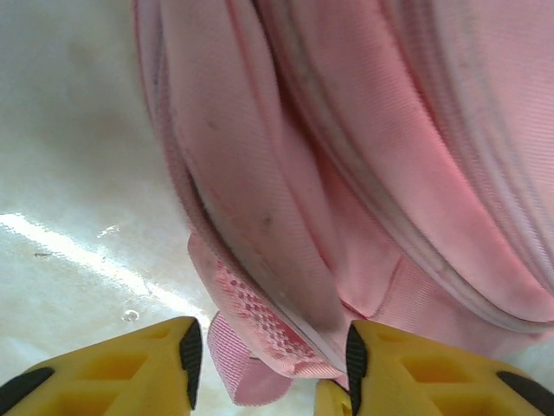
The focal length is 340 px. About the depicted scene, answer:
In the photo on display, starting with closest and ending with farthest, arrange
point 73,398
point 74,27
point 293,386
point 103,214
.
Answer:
point 73,398 < point 74,27 < point 103,214 < point 293,386

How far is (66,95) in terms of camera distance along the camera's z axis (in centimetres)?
11.5

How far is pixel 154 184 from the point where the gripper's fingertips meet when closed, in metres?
0.078

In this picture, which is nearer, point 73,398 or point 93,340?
point 73,398

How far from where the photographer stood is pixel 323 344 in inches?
4.22

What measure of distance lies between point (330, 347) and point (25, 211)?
0.117 metres

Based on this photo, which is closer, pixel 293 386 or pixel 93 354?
pixel 93 354

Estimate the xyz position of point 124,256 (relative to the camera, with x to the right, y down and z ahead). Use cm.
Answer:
(-6.1, 1.9, 14.1)

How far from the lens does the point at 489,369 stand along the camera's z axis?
0.065 metres

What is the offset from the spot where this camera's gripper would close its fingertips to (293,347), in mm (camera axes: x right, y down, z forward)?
(7, 16, 31)

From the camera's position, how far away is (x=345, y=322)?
0.366ft

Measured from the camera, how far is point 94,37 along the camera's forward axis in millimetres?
113

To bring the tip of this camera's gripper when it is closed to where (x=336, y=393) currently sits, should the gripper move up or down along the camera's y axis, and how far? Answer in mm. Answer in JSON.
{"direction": "down", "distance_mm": 46}

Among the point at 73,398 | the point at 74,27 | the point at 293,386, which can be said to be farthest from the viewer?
the point at 293,386

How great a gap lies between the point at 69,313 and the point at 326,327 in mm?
107

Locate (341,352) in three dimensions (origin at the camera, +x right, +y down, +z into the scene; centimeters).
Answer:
(2.3, 4.6, 11.1)

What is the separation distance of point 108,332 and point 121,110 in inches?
3.76

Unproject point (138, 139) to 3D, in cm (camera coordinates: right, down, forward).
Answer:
(-5.0, -2.7, 12.9)

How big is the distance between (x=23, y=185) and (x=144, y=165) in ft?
0.136

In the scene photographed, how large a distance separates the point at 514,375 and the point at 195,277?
0.408 ft

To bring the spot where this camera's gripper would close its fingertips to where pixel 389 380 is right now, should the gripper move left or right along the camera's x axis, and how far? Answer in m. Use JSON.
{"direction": "right", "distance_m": 0.021}

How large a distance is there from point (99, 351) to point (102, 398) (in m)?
0.014

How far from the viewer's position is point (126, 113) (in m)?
0.125

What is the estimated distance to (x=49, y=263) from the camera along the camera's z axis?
13.0 cm

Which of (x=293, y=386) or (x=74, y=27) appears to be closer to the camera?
(x=74, y=27)

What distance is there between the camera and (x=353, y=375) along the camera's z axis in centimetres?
8.5

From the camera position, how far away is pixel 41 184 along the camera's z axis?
0.397 feet
